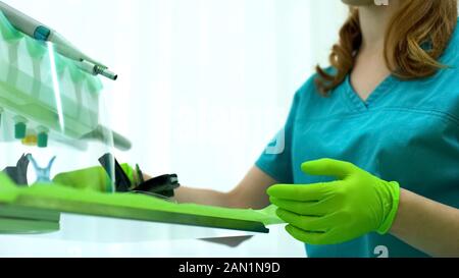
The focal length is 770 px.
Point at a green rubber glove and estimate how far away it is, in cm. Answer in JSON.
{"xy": [337, 204], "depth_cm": 116.0}
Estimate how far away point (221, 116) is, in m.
1.483
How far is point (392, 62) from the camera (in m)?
1.505
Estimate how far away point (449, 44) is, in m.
1.457
